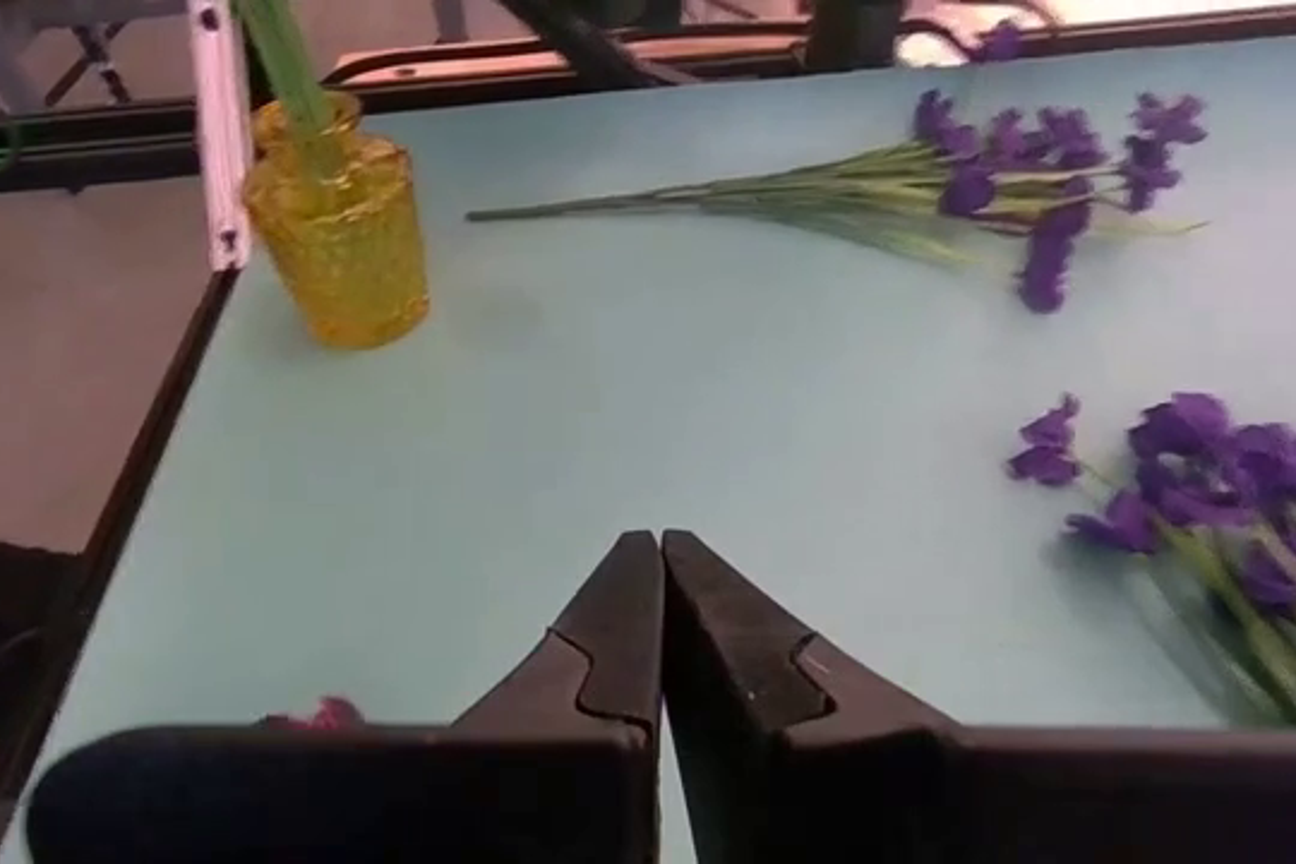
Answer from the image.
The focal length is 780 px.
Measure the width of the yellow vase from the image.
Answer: 65mm wide.
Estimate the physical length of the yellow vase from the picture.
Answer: Roughly 92mm at its longest.
